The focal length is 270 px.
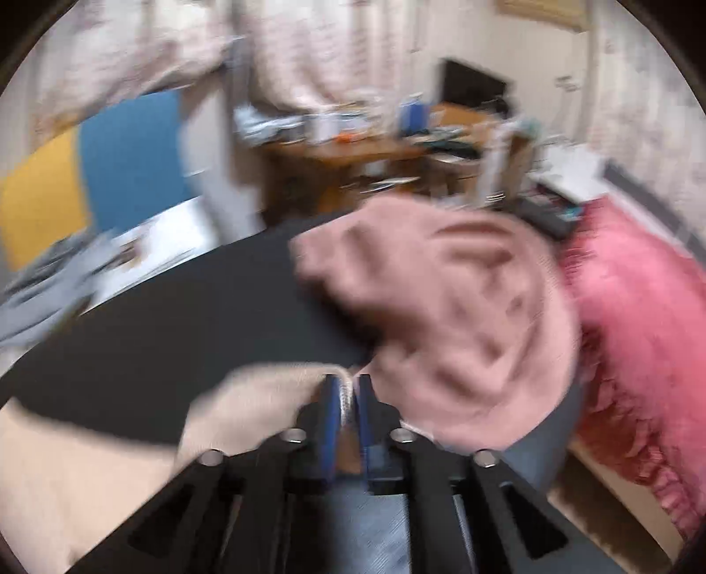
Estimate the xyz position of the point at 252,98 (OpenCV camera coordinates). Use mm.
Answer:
(-381, -843, 804)

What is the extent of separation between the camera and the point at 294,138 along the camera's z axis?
3.167ft

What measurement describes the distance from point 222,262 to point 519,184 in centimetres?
241.3

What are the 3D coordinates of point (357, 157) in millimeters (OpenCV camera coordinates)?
(38, -557, 899)

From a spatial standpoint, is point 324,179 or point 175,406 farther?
point 324,179

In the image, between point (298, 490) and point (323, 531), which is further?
point (323, 531)

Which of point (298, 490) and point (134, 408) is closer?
point (298, 490)

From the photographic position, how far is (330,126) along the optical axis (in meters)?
0.922

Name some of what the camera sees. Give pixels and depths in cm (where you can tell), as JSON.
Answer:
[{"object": "sweater", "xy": [264, 392]}, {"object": "chair", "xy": [110, 176]}, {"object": "black table", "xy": [176, 318], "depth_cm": 34.9}]

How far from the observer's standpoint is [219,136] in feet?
2.888

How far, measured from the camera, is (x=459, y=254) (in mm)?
317

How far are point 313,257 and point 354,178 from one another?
0.750 meters

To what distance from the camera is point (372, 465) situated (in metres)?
0.068

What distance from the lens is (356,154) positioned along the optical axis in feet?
2.967

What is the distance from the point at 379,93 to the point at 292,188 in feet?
2.141

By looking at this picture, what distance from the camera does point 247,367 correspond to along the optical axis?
1.014 ft

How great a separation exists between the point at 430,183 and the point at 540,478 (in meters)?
1.312

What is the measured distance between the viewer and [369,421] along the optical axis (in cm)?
8.8
